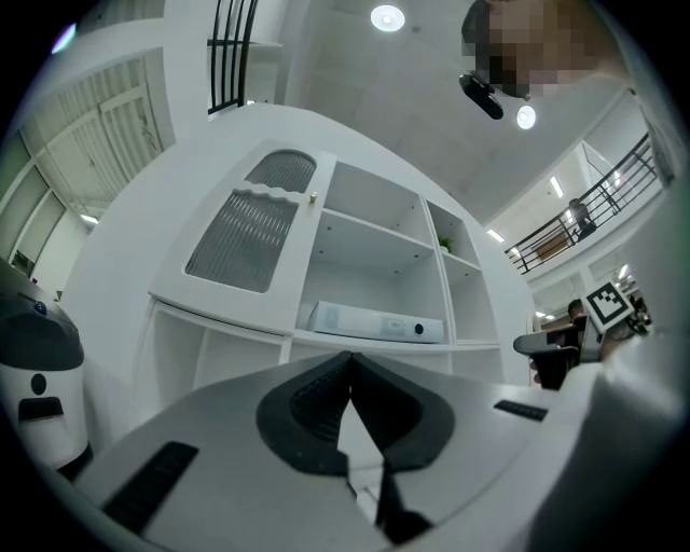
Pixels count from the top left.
Prompt: Verify: the surface at (305, 187) has smaller depth from the camera than the surface at (283, 141).
Response: yes

Prompt: Which sits further from the lens, the surface at (264, 214) or the surface at (347, 138)?
Response: the surface at (347, 138)

Prompt: Would you say the surface at (320, 154) lies more than 40 centimeters from where the camera is?
Response: yes

Prompt: Does the surface at (458, 309) lie beyond 35 centimeters of the camera?
Response: yes

Prompt: What's the range from the camera to the surface at (322, 231) (centimetres)? A rough figure will do.
Response: 48 centimeters

